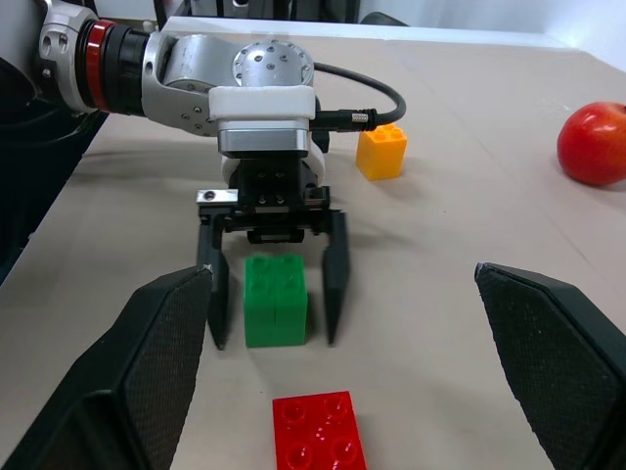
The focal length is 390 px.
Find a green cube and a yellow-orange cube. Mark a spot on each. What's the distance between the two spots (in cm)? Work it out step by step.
Green cube: at (275, 294), depth ≈ 19.8 cm
Yellow-orange cube: at (381, 147), depth ≈ 33.0 cm
Offset in the image plane ≈ 13.1 cm
Depth offset = 33.0 − 19.8 = 13.2 cm
Distance = √(offset in the image plane² + depth offset²) = √(13.1² + 13.2²) = 18.6 cm
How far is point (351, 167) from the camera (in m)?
0.362
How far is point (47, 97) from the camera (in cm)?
26.4
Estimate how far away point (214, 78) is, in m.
0.253
